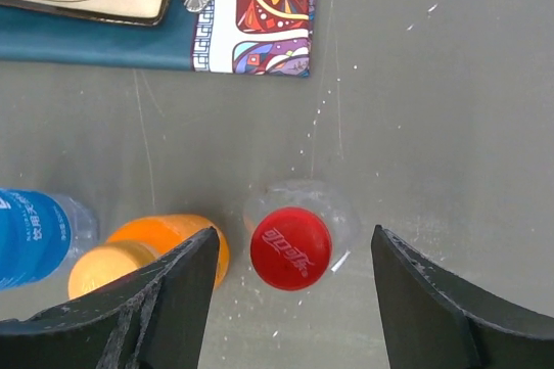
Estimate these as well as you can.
**With the origin at the bottle seen at (x=33, y=234) and x increasing to the right in the image, is the red cap seen at (x=291, y=240)'s x coordinate negative or positive?**
Positive

**If the camera may only move in a straight line, which of the red cap seen at (x=291, y=240) or the bottle seen at (x=33, y=234) is the longer trip to bump?**
The bottle

**Turned upside down, would this picture show the bottle seen at (x=33, y=234) on the gripper's right?**
Yes

**If a cord tied at the lens exactly reached the bottle seen at (x=33, y=234), would it be too short for the red cap seen at (x=291, y=240)?**
No

